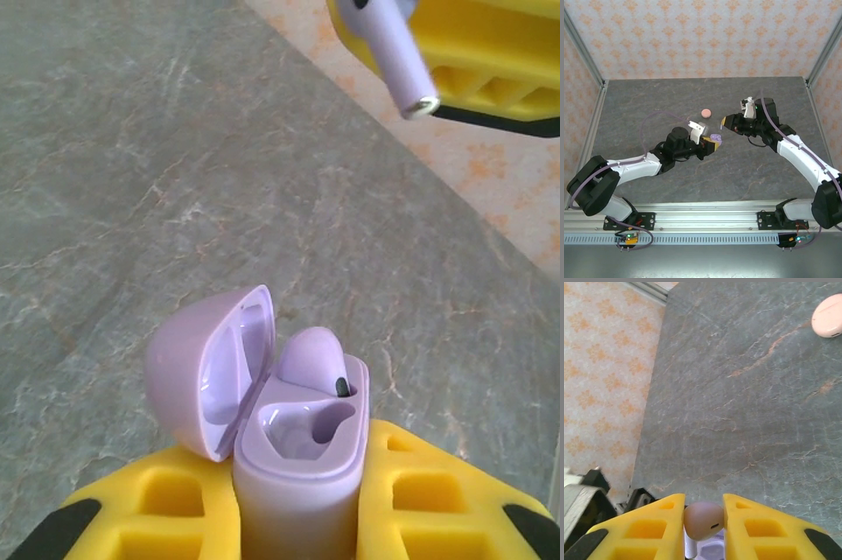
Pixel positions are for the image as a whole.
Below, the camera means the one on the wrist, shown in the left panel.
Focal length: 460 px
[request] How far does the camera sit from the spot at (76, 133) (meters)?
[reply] 0.327
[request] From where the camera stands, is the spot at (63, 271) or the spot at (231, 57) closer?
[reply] spot at (63, 271)
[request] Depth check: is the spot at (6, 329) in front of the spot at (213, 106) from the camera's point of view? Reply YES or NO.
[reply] YES
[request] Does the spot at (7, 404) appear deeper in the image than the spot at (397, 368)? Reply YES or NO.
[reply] NO
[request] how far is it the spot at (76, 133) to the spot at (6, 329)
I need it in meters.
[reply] 0.163
